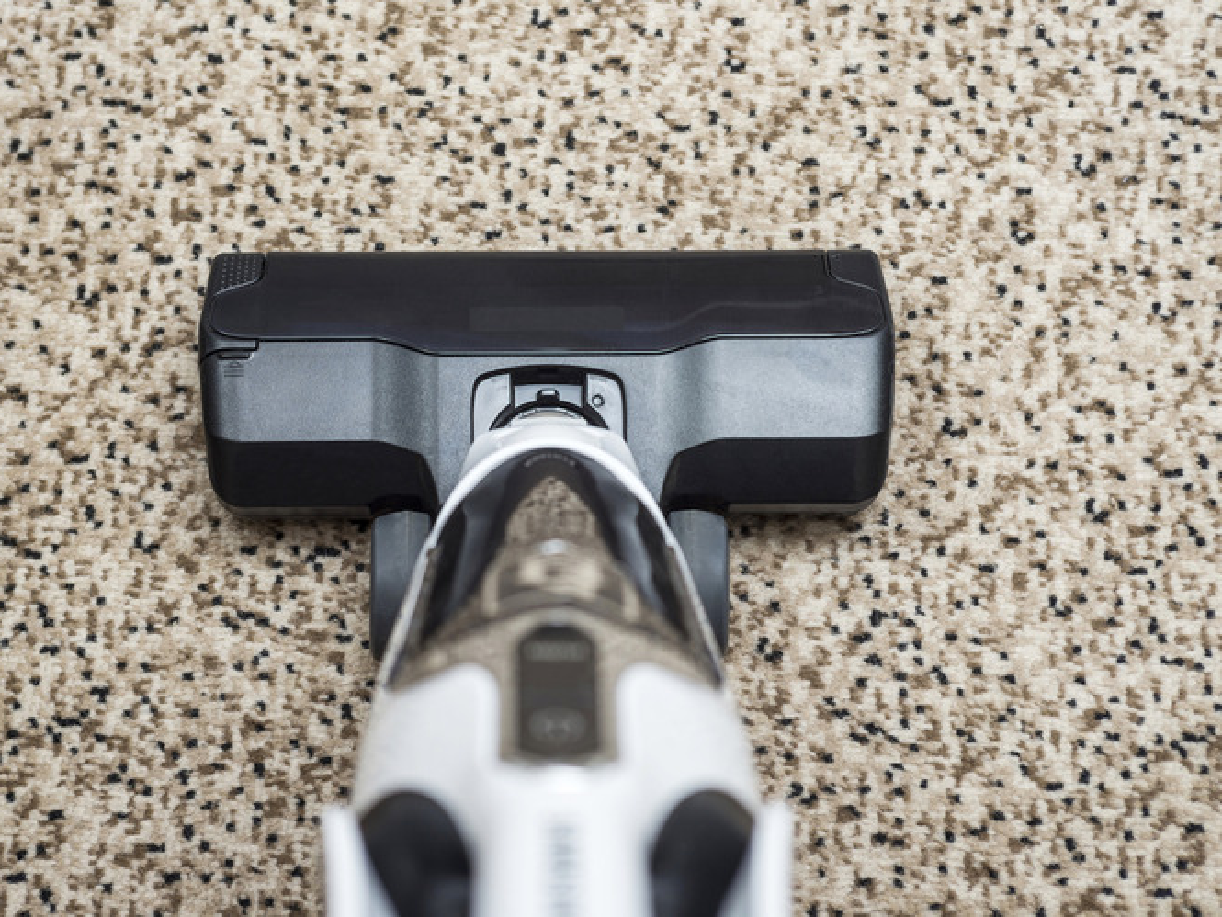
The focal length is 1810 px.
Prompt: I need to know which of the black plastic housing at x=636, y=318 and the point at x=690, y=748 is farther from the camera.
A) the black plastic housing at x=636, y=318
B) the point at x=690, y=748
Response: A

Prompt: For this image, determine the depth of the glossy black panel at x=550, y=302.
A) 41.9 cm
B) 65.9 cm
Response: B

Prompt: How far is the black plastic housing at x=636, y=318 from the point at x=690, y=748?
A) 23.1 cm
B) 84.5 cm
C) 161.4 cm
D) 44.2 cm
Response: A

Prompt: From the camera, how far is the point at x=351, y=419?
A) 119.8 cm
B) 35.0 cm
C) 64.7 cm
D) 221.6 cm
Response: C

